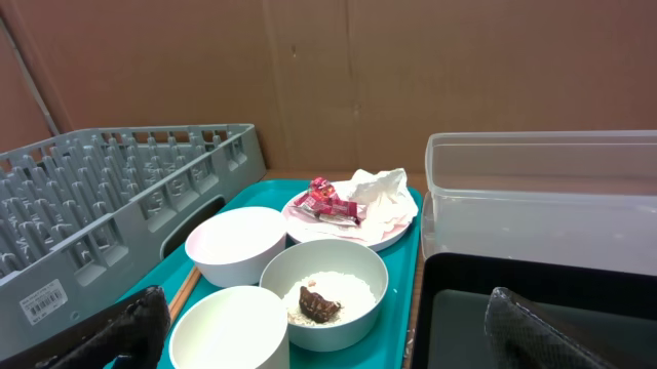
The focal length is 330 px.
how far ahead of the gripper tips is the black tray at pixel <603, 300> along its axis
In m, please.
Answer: Approximately 0.16 meters.
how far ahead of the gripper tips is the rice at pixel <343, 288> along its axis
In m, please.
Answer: Approximately 0.20 meters.
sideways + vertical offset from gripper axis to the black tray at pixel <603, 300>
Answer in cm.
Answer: Right 25 centimeters / down 15 centimeters.
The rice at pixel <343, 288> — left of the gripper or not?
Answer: No.
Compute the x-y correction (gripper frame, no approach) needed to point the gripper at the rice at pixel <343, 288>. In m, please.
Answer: Right 0.02 meters / down 0.17 meters.
